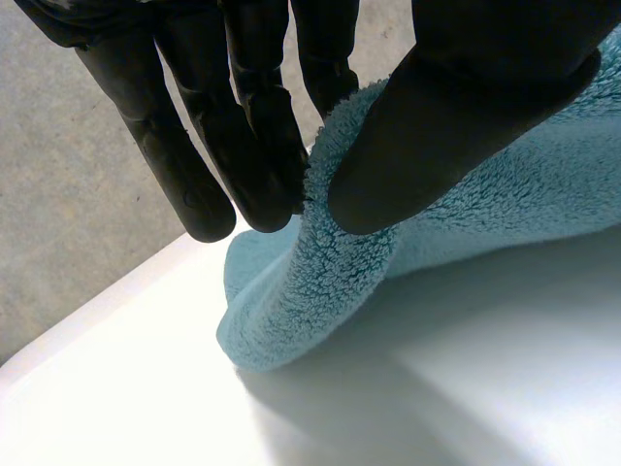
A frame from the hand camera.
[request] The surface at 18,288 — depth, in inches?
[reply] Its depth is about 25.3 in.
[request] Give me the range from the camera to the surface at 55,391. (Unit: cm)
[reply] About 43.8 cm from the camera.
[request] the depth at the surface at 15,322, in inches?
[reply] Around 25.7 in.
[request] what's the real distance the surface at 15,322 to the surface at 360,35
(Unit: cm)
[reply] Just about 85.9 cm.
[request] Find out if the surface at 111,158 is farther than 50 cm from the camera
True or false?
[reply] True
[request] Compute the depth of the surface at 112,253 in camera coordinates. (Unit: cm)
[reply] Around 69.3 cm.
